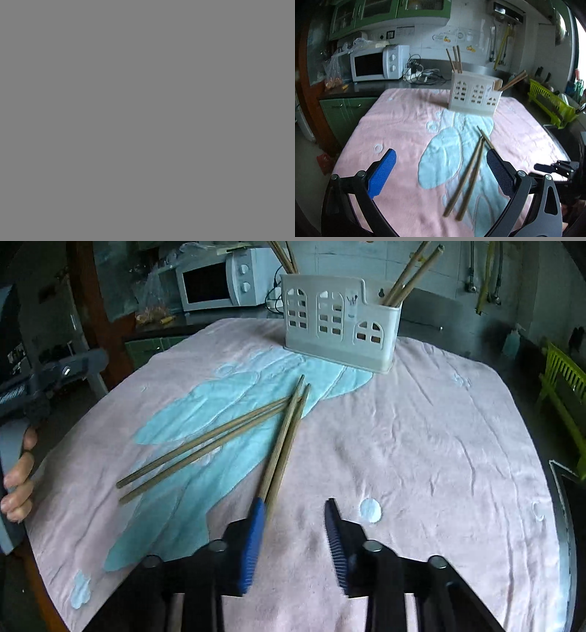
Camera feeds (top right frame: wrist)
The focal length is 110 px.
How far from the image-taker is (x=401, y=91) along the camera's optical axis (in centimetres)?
52.6

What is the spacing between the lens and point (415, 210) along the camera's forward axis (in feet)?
0.46

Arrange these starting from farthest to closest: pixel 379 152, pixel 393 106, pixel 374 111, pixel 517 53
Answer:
pixel 517 53, pixel 393 106, pixel 374 111, pixel 379 152

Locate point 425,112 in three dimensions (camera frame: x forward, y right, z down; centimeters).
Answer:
(39.2, -5.4, -1.8)

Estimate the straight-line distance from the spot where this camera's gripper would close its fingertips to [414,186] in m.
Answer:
0.12

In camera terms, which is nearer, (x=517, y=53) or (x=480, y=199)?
(x=480, y=199)

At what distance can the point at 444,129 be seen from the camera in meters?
0.33

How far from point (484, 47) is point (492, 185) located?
115.7 cm

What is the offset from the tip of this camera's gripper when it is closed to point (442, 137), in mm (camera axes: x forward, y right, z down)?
(171, 1, 19)

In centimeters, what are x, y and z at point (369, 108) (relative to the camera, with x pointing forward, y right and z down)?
(61.9, -46.8, -5.9)

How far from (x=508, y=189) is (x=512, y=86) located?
118.6cm

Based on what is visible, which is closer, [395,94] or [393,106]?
[393,106]

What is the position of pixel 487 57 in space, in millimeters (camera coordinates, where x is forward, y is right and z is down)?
(969, 481, -625)

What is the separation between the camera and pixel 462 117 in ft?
1.29

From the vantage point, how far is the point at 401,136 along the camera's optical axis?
28.6 centimetres

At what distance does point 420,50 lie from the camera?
90.9cm

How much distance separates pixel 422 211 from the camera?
143 mm

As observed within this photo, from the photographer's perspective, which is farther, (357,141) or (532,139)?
(532,139)

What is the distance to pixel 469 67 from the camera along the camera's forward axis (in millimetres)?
1021

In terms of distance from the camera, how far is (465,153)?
10.40 inches

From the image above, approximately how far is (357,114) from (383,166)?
785 mm

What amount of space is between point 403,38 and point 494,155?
3.731 ft

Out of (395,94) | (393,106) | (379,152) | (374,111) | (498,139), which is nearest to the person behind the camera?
(379,152)

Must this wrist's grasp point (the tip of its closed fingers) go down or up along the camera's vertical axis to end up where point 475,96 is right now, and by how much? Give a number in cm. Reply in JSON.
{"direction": "up", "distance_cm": 11.0}

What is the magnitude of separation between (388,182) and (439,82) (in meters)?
0.68

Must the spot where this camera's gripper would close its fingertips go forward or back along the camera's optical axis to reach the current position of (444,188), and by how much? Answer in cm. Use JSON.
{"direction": "forward", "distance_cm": 5.7}

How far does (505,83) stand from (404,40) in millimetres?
1147
